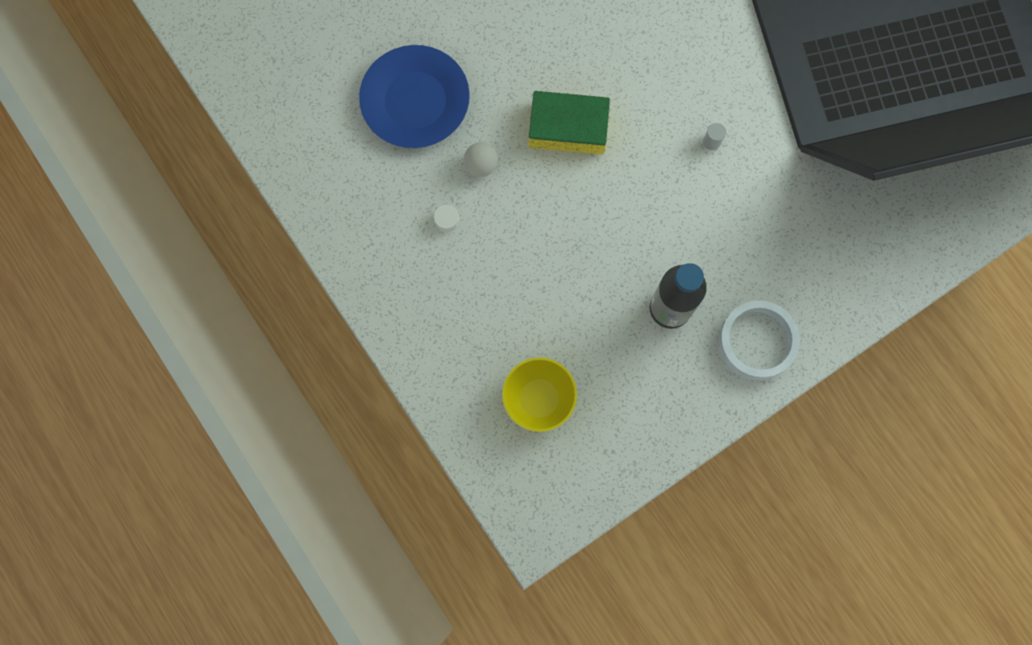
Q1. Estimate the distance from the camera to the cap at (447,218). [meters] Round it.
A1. 1.3 metres

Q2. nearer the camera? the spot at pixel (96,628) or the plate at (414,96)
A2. the plate at (414,96)

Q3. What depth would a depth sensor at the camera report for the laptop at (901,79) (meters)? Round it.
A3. 1.4 metres

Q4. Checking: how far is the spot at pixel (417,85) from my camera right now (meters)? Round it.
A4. 1.4 metres

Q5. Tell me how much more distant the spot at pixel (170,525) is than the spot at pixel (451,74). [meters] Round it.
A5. 0.7 metres

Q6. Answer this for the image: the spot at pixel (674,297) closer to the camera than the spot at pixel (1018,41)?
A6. yes

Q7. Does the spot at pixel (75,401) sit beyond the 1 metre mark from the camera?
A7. yes

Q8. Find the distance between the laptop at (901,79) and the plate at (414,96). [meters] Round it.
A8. 0.6 metres

